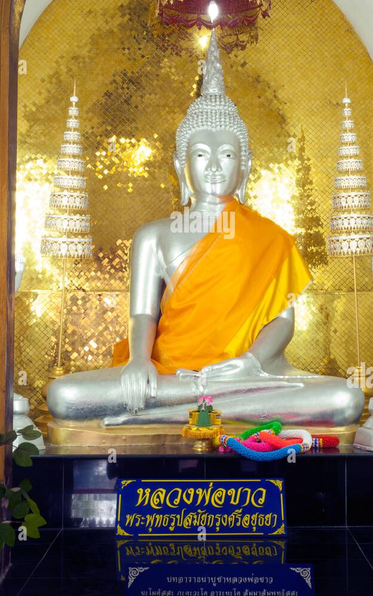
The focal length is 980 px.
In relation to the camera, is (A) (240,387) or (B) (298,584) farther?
(A) (240,387)

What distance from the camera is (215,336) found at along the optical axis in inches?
228

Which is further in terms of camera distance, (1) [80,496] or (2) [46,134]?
(2) [46,134]

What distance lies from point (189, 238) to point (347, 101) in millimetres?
1456

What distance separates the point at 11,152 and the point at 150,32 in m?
3.06

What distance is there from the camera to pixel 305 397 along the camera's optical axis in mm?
5201

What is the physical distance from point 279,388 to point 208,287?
0.89m

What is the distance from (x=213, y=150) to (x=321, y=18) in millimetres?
1466

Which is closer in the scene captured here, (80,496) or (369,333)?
(80,496)

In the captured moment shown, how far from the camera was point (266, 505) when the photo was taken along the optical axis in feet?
13.4

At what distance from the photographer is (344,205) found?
6264 millimetres

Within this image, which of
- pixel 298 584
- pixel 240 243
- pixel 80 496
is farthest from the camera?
pixel 240 243

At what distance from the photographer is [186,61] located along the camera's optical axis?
22.3 feet

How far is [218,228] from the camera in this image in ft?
19.7

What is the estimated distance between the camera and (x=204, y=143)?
602cm

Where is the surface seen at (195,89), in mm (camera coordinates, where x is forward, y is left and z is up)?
(6797, -60, 1458)

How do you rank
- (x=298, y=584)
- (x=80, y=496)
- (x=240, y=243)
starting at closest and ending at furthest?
(x=298, y=584) < (x=80, y=496) < (x=240, y=243)

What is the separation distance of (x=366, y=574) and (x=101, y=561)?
1.07 meters

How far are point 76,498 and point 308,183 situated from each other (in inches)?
122

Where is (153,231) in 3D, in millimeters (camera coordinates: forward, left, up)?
(5976, 203, 406)

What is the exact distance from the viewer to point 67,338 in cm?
672

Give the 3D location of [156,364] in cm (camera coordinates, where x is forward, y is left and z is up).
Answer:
(572, 17, -38)

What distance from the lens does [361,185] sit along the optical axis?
6.26 metres
